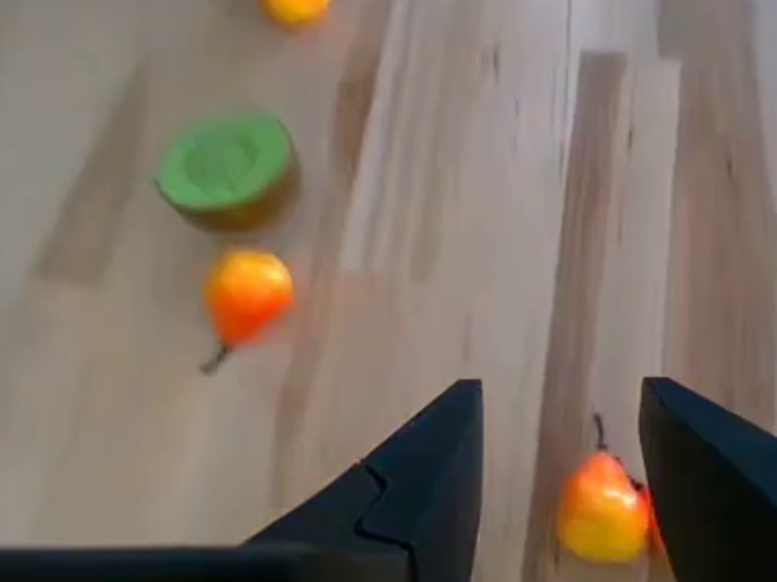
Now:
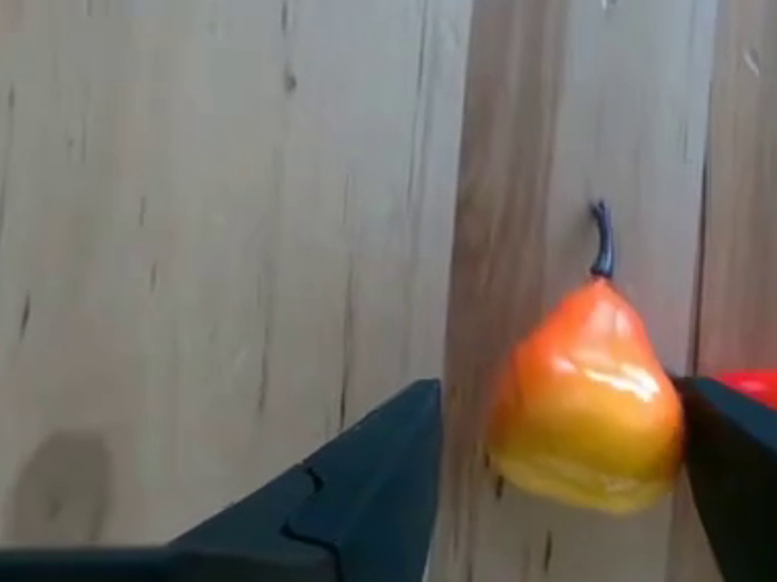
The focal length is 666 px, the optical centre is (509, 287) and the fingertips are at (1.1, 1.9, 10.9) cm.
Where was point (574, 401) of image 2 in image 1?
[593, 511]
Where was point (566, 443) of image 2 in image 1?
[590, 532]
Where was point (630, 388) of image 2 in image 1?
[618, 505]
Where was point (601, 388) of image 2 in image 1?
[606, 503]
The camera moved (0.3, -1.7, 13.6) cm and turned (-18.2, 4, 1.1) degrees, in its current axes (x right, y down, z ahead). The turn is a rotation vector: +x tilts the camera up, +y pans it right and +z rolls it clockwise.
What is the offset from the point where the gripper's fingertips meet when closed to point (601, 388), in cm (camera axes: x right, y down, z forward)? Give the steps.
Same point in image 1: (606, 503)
Lens distortion: small
With the camera's turn undone = (606, 503) rotated by (18.2, -4, -1.1) degrees = (557, 282)
Shift in y = 282 - 388 = -106 px
Pixels from centre = 282 - 287 = -5 px
Depth = (focal length · move down - pixels from centre · move ahead) / shift = (666 · (-1.7) - (-5) · 13.6) / (-106) = (-1132.2 - (-68)) / (-106) = -1064.2 / (-106) = 10.0 cm
Right of the camera = (x - centre x) · depth / focal length = (601 - 509) · 10.0 / 666 = 1.4 cm
Down from the camera = (y - centre y) · depth / focal length = (388 - 287) · 10.0 / 666 = 1.5 cm
Offset = (right, down, depth) - fingertips = (1.4, 1.5, 10.0) - (1.1, 1.9, 10.9) = (0.3, -0.4, -0.9) cm
Would closing now pinch that exact spot? yes
